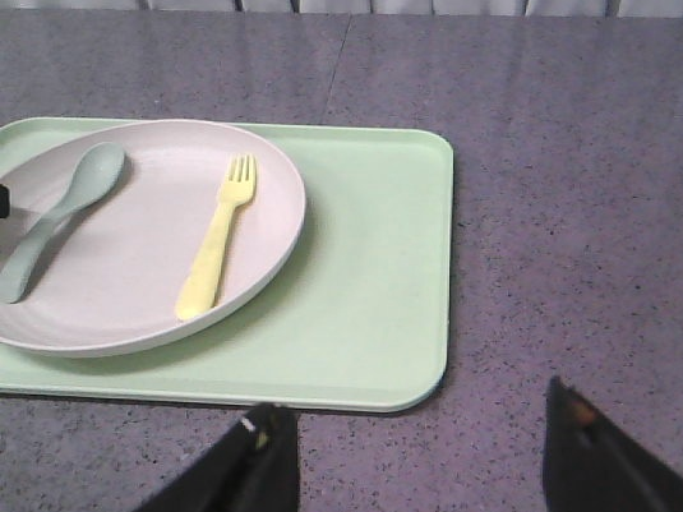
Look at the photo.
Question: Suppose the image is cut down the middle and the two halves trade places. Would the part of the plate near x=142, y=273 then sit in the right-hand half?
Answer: yes

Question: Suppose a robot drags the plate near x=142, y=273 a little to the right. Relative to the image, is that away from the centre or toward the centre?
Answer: toward the centre

